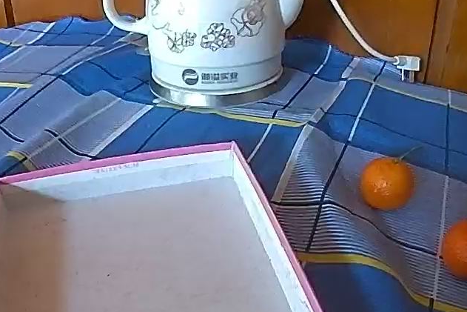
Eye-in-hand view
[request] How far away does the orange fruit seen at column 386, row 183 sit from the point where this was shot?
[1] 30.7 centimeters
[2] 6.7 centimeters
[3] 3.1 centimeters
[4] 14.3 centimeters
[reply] 1
